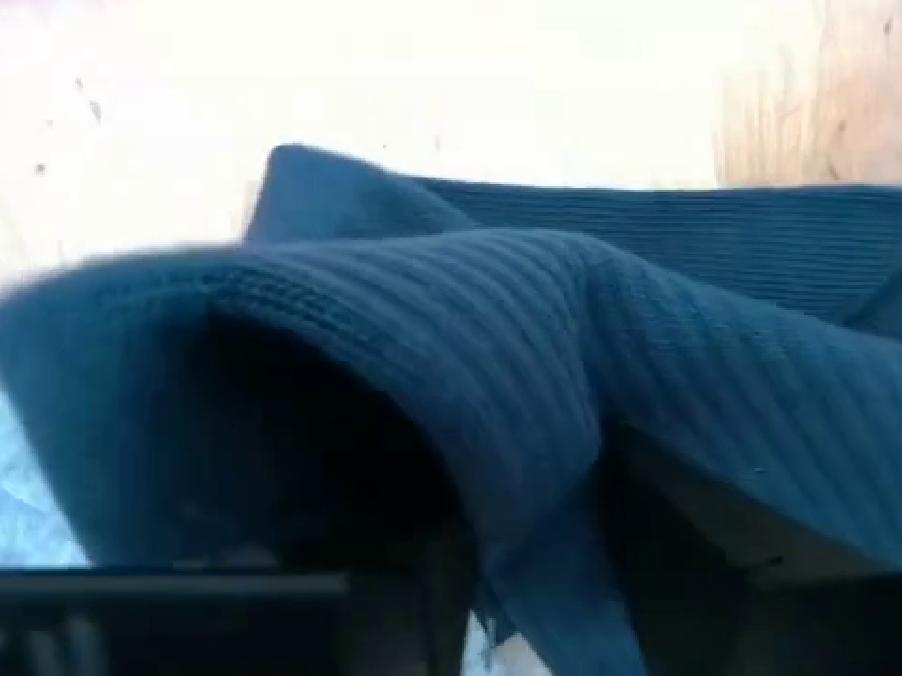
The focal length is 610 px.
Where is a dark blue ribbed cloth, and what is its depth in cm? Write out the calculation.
Pixel: (801, 327)
Edges: (501, 610), (518, 186)
Size in pixels = √((518 − 501)² + (610 − 186)²) = 424 px
Actual size ≈ 7.6 cm
Depth = focal length × actual size ÷ size in pixels = 610 × 7.6 ÷ 424 = 10.9 cm
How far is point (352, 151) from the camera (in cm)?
11.3
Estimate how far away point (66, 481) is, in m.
0.087
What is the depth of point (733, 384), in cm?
9.9
